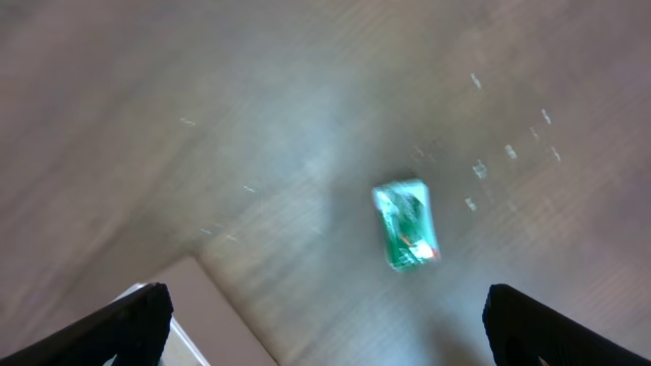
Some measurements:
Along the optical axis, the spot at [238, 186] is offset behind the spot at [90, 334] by 340 millimeters.
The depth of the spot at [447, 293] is 392 millimeters.
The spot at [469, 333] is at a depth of 391 millimeters.
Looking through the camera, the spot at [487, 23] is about 375 millimeters away.
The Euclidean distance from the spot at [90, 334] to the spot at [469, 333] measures 422 millimeters.
